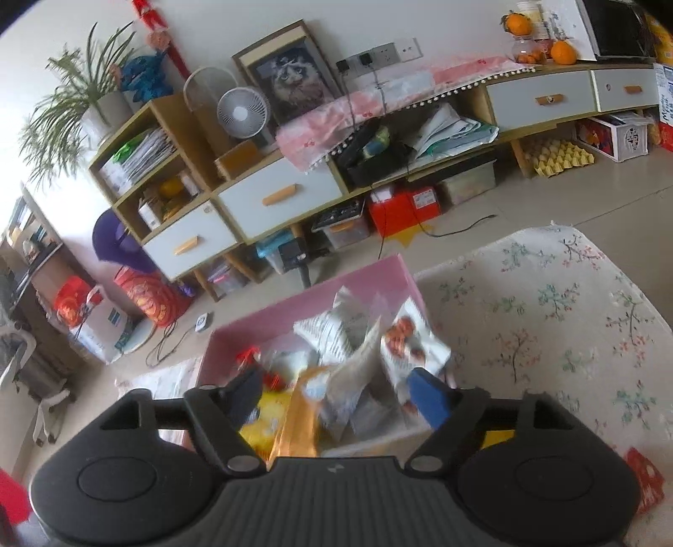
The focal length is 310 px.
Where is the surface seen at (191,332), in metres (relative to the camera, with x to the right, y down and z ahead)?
(-0.598, 0.141, 1.174)

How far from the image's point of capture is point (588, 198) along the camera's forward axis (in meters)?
0.72

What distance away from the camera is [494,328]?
25.6 centimetres

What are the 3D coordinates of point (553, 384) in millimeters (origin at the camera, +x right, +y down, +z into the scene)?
(166, 67, 193)

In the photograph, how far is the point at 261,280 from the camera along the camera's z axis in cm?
120.0

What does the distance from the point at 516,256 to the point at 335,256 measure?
829 mm

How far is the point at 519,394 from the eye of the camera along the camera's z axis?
203mm

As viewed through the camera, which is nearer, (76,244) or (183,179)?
(183,179)

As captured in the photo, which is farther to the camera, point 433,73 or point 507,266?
point 433,73

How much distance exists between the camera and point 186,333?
118.9cm

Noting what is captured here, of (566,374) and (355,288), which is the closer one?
(566,374)

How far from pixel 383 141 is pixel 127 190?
897mm

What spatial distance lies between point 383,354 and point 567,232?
261 millimetres

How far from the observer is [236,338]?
1.231 ft

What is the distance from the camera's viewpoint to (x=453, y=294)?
30.7cm

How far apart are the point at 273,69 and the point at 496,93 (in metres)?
0.74

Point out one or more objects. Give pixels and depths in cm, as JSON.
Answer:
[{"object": "box", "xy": [303, 306], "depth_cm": 35.6}]

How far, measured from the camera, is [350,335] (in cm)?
25.7
